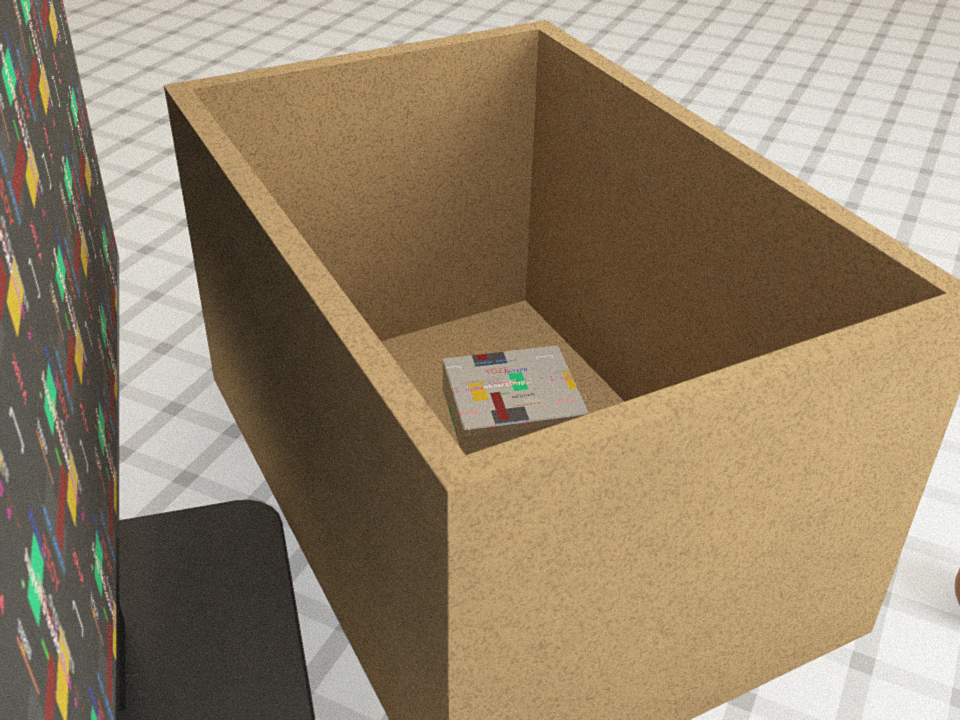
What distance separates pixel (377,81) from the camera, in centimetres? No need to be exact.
about 67 cm
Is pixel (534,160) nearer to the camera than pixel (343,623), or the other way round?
pixel (343,623)
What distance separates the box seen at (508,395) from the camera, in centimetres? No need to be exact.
about 70 cm
